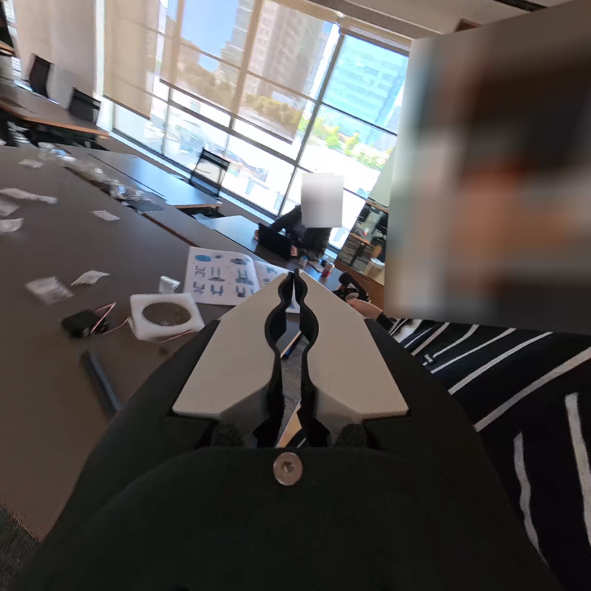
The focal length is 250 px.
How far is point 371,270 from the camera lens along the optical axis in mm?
3107

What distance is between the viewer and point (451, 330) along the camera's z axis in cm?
32.5

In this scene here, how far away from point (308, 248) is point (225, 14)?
3552 mm

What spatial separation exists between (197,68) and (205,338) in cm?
509.8

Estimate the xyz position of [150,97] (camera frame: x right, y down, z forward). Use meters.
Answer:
(-2.329, -3.186, 4.018)

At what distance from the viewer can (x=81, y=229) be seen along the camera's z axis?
649mm

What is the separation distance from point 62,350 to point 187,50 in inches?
197.42

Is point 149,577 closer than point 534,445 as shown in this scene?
Yes

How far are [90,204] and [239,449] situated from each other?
3.271ft

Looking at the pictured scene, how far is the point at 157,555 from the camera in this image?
0.040 metres

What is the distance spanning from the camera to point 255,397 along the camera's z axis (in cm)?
6.8

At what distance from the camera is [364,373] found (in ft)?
0.244

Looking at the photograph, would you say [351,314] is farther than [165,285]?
No

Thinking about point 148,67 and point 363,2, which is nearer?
point 363,2

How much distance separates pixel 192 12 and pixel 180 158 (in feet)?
6.064

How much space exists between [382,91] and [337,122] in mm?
588

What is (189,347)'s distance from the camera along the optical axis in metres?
0.084

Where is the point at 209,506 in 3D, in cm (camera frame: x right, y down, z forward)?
(-1.5, 3.8, 4.5)

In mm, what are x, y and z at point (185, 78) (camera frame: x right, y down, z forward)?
(-1665, -3285, 3787)

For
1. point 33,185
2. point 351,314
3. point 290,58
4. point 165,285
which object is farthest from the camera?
point 290,58

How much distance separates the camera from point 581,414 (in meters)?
0.180

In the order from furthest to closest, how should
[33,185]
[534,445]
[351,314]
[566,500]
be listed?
[33,185], [534,445], [566,500], [351,314]

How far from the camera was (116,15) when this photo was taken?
146.10 inches
